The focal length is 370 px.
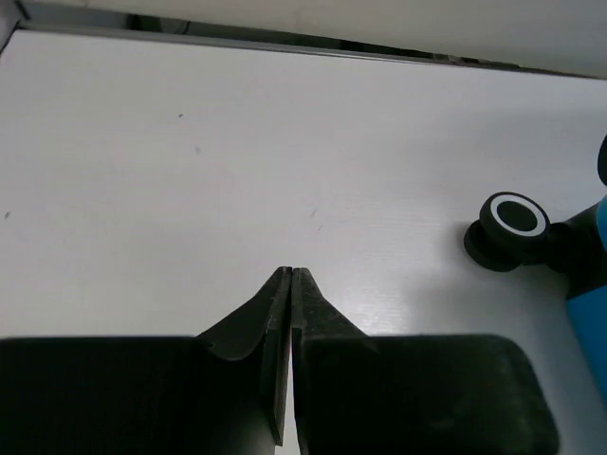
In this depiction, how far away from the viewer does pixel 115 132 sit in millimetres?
371

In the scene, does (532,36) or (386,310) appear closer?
(386,310)

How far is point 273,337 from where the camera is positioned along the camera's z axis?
0.261 feet

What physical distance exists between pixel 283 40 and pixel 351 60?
0.088m

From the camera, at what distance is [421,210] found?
0.354 metres

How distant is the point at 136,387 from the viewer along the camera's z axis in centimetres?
3.1

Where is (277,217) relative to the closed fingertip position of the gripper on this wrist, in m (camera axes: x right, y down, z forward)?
(-0.021, -0.030, 0.193)

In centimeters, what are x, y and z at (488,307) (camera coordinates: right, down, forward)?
(15.7, 6.4, 31.7)

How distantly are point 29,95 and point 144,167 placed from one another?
159mm

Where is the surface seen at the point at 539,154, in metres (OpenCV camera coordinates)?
(0.250, -0.084, 0.395)

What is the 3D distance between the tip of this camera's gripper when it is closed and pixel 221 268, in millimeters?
181

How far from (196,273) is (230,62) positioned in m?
0.256

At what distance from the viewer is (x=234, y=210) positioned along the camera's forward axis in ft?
1.123

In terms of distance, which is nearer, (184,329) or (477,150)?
(184,329)

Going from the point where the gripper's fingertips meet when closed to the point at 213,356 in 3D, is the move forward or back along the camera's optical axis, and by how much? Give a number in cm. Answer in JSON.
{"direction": "back", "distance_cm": 10.9}

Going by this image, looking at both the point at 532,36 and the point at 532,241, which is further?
the point at 532,36

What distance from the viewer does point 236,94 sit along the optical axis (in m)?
0.404

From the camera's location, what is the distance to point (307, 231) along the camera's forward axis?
0.338 metres

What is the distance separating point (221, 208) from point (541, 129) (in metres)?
0.360

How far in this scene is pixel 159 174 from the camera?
35.3 centimetres

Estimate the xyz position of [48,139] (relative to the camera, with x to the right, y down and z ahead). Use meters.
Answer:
(-0.254, -0.092, 0.362)

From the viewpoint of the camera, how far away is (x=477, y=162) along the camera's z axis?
384 mm

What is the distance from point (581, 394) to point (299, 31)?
0.457 meters

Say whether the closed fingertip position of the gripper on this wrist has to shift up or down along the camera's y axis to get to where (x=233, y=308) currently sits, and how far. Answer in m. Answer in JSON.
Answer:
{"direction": "down", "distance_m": 0.046}

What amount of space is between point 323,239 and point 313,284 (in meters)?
0.217
